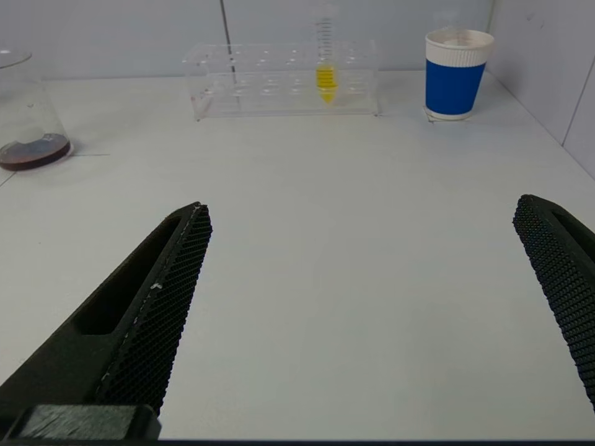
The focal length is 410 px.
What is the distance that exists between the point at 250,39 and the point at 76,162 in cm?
33.1

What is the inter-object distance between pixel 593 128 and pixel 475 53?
145 millimetres

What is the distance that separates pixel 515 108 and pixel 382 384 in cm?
44.0

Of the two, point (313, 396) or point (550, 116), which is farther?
point (550, 116)

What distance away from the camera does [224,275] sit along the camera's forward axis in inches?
12.04

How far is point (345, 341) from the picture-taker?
0.821 ft

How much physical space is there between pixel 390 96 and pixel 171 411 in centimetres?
48.0

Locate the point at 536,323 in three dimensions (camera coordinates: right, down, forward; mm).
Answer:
(154, 65, 247)

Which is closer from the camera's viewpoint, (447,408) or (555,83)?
(447,408)

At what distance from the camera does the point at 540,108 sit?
1.531ft

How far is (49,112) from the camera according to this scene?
0.456 m

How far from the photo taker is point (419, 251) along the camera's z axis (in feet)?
1.012

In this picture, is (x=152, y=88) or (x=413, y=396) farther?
(x=152, y=88)

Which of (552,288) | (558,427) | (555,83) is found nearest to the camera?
(552,288)

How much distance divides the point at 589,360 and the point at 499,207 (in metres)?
0.293

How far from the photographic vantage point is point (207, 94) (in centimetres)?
53.4

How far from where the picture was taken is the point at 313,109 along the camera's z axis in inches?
20.75

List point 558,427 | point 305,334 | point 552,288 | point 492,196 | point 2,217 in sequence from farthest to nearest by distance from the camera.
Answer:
point 2,217 > point 492,196 > point 305,334 > point 558,427 > point 552,288

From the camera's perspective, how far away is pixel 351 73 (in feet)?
1.683

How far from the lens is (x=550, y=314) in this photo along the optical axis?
0.822 feet

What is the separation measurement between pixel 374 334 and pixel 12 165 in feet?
1.387

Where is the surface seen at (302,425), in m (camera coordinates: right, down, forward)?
(0.003, 0.107, 0.212)

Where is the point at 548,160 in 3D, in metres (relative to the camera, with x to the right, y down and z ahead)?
(0.264, -0.066, 0.402)
